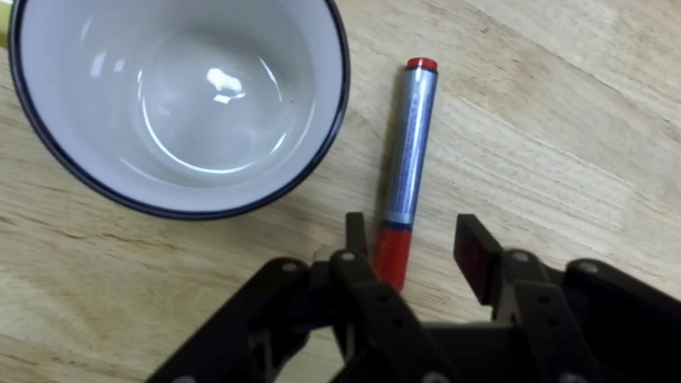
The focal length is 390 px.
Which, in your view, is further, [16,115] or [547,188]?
[547,188]

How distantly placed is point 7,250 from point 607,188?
34.4 cm

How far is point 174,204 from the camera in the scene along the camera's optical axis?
0.12 metres

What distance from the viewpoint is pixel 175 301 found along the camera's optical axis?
20.3 centimetres

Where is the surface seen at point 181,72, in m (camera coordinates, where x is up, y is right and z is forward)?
(0.058, -0.077, 0.185)

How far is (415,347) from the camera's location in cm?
7.8

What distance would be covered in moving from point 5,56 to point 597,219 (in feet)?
1.12

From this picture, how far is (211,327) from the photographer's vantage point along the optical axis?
0.305 feet

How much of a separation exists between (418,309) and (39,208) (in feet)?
0.67

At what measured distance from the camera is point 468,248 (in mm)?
153

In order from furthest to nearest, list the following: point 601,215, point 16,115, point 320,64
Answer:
point 601,215 → point 16,115 → point 320,64

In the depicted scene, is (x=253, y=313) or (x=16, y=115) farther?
(x=16, y=115)

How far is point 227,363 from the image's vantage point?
83 mm

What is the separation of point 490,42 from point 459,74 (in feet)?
0.09

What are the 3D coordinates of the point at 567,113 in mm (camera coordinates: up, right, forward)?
(52, 143, 249)

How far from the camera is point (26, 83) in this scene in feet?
0.33

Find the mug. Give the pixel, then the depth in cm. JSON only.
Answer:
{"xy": [160, 198], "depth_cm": 12.1}

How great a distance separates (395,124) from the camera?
0.22 meters
